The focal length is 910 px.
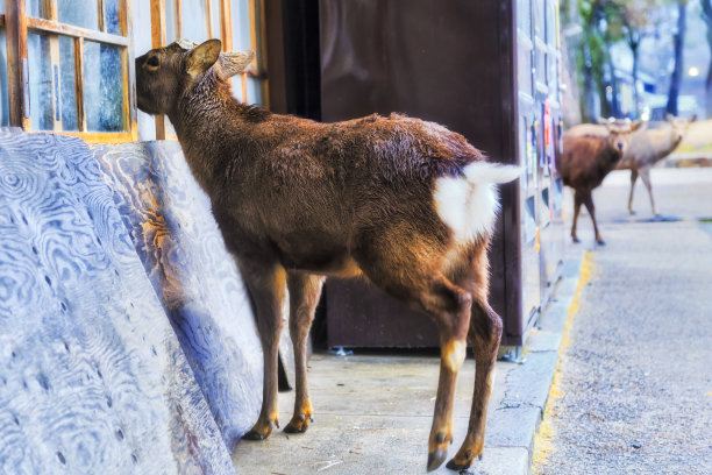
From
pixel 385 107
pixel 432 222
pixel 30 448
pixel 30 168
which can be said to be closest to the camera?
pixel 30 448

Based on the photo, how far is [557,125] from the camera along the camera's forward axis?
339 inches

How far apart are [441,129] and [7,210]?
1818 mm

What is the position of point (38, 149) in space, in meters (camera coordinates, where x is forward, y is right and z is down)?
(3.05, -1.06, -0.29)

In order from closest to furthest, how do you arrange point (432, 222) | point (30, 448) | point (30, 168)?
1. point (30, 448)
2. point (30, 168)
3. point (432, 222)

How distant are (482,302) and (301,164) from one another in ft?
3.17

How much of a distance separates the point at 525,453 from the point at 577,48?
4258 cm

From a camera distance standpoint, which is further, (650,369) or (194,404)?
(650,369)

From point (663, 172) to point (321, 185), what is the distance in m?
26.0

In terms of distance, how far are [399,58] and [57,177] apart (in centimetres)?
310

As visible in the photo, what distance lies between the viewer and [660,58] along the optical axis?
145 feet

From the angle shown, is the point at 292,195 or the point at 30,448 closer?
the point at 30,448

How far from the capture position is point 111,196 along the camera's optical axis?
11.1 feet

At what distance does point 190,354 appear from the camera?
12.7ft

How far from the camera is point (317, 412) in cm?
470

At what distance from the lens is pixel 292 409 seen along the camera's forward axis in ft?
15.6

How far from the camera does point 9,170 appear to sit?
285cm

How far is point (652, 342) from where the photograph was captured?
6.84m

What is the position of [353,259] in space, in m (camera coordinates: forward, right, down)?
(3.76, -0.01, 0.09)

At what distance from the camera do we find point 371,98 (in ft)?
19.0

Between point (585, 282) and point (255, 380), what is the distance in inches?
234

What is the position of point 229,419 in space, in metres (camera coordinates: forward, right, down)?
(4.04, -0.56, 0.81)

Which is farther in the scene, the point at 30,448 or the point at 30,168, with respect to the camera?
the point at 30,168
